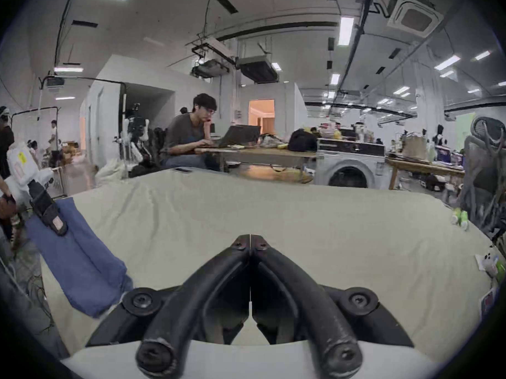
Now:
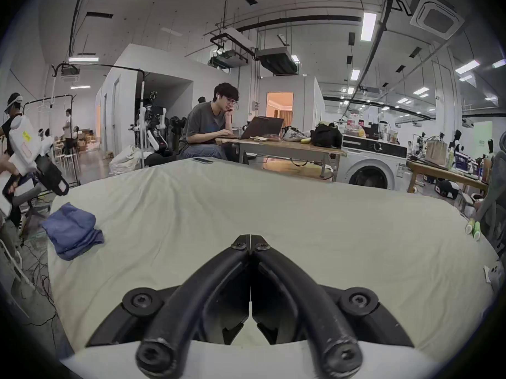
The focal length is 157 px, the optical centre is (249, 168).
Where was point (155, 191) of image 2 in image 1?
[138, 200]
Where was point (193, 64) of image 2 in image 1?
[175, 74]
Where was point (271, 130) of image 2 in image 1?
[248, 138]
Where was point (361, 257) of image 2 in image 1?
[331, 253]
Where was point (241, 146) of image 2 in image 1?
[221, 154]
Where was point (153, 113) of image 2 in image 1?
[136, 125]
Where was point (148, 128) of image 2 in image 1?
[131, 140]
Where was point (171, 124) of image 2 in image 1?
[155, 136]
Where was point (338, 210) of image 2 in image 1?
[311, 210]
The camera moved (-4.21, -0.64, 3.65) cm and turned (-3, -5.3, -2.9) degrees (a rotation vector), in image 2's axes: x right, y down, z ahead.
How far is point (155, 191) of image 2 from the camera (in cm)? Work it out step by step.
In image 1: (138, 200)
Lens distortion: too large to triangulate
Depth ≈ 58.0 cm
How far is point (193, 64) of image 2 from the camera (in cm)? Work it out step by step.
In image 1: (175, 74)
Lens distortion: too large to triangulate
Depth ≈ 424.0 cm
